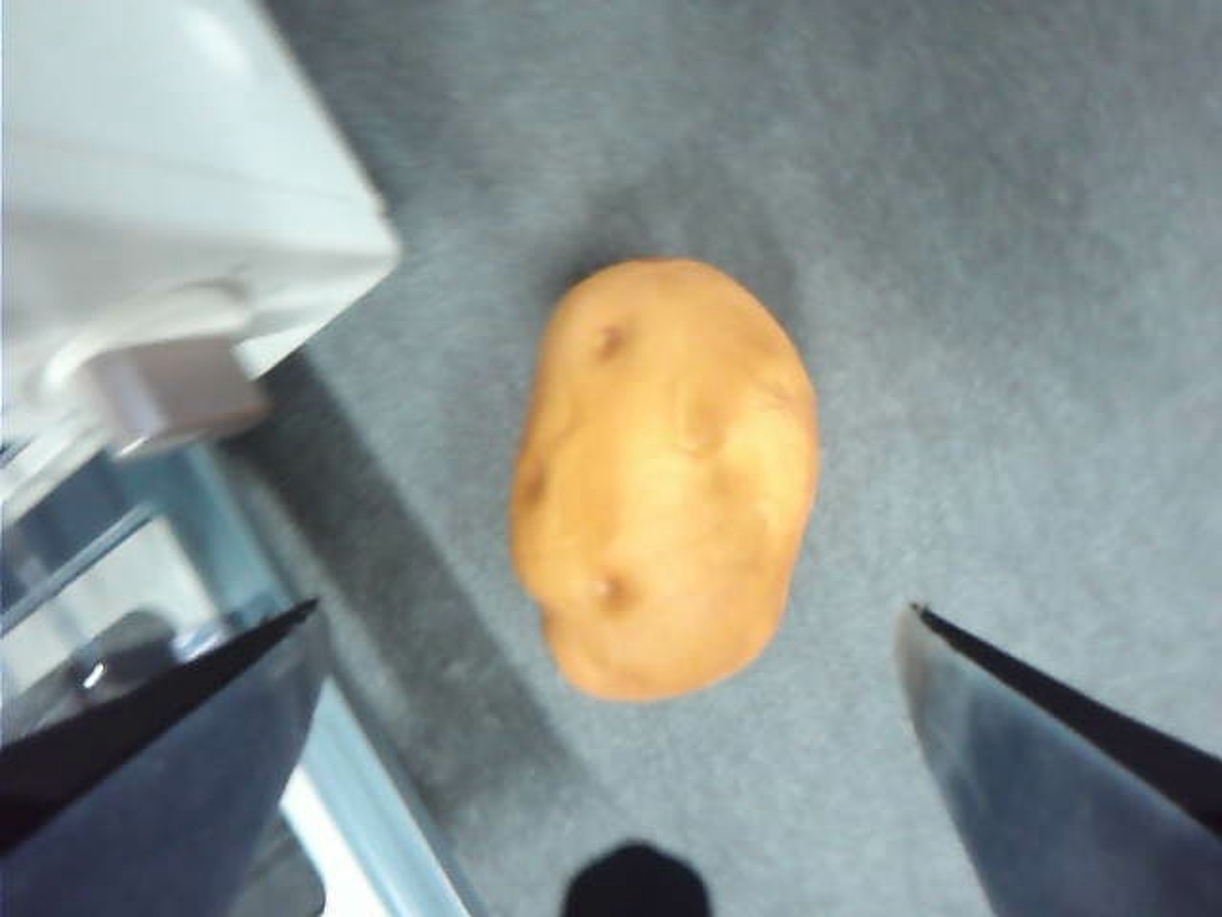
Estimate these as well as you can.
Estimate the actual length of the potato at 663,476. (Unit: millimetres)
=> Approx. 92 millimetres
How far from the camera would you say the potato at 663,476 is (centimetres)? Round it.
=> Approx. 16 centimetres
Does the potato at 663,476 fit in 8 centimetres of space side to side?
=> Yes
